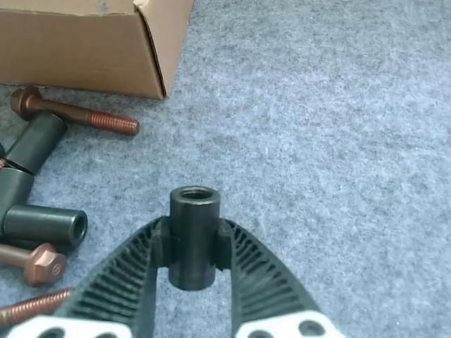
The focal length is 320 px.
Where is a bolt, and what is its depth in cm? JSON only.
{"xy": [43, 264], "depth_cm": 13.8}
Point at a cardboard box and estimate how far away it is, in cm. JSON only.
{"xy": [113, 46], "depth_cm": 15.5}
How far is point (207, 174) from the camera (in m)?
0.17
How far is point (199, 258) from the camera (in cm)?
11.1
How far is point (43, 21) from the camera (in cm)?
14.6
